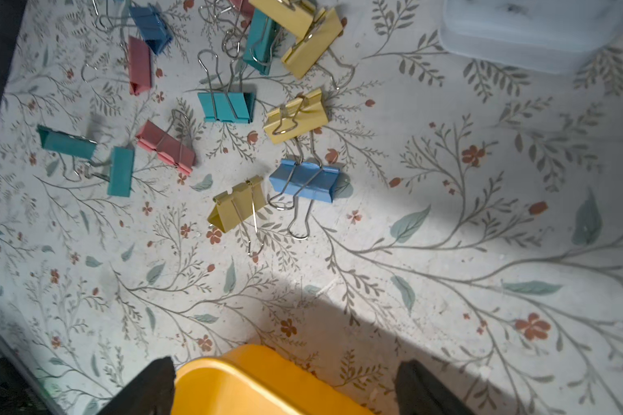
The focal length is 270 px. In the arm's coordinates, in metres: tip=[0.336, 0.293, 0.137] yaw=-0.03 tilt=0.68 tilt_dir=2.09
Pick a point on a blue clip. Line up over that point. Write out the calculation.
Blue clip: at (152, 27)
Spot straight below the gripper: (351, 305)
Gap right in the picture ≈ -0.202 m
Gap up in the picture ≈ 0.257 m
Picture right, in the arm's axes = (cos(yaw), sin(yaw)) = (cos(-0.03), sin(-0.03)) = (1.000, -0.030)
Picture up, in the arm's axes = (-sin(yaw), cos(yaw)) = (0.030, 1.000)
Move = gap right * picture right + gap up * picture up = -0.202 * (1.000, -0.030) + 0.257 * (0.030, 1.000) = (-0.194, 0.263) m
New position = tip + move = (0.336, 0.293) + (-0.194, 0.263) = (0.142, 0.556) m
Distance to move = sqrt((-0.194)^2 + 0.263^2) = 0.327 m
Lined up before the move (within 0.02 m)? 0.327 >= 0.02, so no
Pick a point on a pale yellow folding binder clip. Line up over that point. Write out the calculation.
Pale yellow folding binder clip: at (298, 117)
Spot straight below the gripper: (351, 305)
Gap right in the picture ≈ -0.037 m
Gap up in the picture ≈ 0.139 m
Picture right, in the arm's axes = (cos(yaw), sin(yaw)) = (cos(-0.03), sin(-0.03)) = (1.000, -0.030)
Picture up, in the arm's axes = (-sin(yaw), cos(yaw)) = (0.030, 1.000)
Move = gap right * picture right + gap up * picture up = -0.037 * (1.000, -0.030) + 0.139 * (0.030, 1.000) = (-0.033, 0.140) m
New position = tip + move = (0.336, 0.293) + (-0.033, 0.140) = (0.303, 0.433) m
Distance to move = sqrt((-0.033)^2 + 0.140^2) = 0.144 m
Lined up before the move (within 0.02 m)? 0.144 >= 0.02, so no
